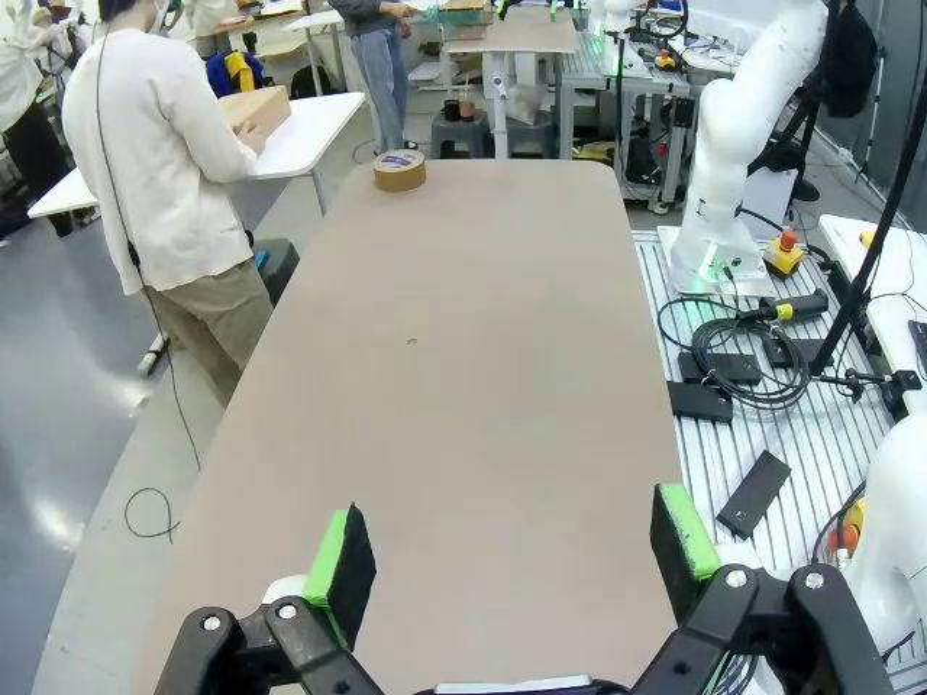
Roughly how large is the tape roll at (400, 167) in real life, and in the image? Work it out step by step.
Actual span: about 10.9 cm
Edges: (373, 174), (425, 167)
Span in pixels = sqrt((425 - 373)^2 + (174 - 167)^2) = 52 px
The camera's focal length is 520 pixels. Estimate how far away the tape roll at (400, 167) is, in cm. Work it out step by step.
Distance = focal length * actual span / span in pixels = 520 * 10.9 / 52 = 109.0 cm
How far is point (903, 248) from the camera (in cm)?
97.1
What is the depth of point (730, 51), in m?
1.937
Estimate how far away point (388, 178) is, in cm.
104.1
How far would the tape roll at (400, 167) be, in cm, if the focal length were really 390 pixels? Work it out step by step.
Distance = focal length * actual span / span in pixels = 390 * 10.9 / 52 = 81.8 cm
